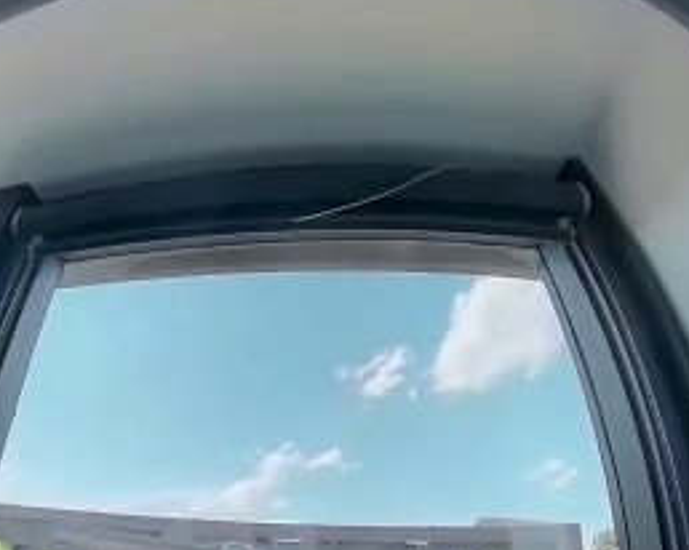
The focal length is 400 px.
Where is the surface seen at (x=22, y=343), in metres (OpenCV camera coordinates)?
(-0.436, 0.064, 0.442)

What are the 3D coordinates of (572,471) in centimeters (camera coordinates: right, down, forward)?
(29.2, 20.9, 45.4)

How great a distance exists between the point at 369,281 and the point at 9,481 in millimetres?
553

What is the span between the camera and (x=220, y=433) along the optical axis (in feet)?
1.39

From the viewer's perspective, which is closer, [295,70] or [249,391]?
[249,391]

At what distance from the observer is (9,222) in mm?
509

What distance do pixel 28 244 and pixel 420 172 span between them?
571 millimetres

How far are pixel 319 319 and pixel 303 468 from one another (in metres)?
0.20

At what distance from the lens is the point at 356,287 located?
22.89 inches

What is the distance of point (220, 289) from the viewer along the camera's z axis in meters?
0.56

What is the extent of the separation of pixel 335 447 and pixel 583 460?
313 millimetres

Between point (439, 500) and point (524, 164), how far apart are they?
1.759ft

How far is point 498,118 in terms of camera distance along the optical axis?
2.102 feet

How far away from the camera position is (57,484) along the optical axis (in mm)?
344

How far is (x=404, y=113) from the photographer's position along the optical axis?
62.6 cm

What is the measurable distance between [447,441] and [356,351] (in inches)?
6.12

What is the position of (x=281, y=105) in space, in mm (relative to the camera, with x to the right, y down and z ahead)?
(-77, -242, 595)

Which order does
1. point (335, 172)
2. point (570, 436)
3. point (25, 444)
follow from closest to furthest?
point (25, 444) → point (570, 436) → point (335, 172)

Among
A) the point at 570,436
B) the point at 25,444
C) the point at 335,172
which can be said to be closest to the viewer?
the point at 25,444

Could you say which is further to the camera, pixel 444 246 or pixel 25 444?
pixel 444 246

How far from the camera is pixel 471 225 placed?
0.59 m

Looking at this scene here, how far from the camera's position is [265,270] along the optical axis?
57.6 cm

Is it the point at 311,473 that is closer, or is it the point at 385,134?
the point at 311,473
